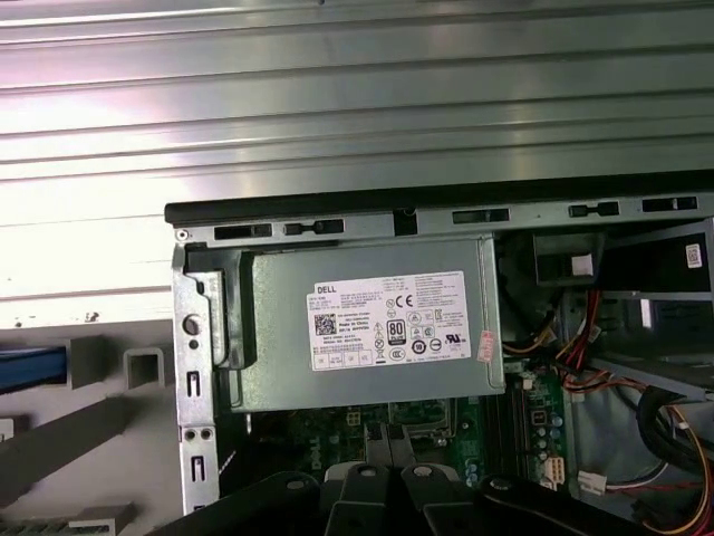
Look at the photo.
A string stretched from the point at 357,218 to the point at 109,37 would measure 335 millimetres.
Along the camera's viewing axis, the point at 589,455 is 365 millimetres out.
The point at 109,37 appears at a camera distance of 384 millimetres.
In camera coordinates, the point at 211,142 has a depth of 381 millimetres.
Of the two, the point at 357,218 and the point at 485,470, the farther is the point at 485,470.
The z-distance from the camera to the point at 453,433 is 347 millimetres.
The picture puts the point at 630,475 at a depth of 366 millimetres.
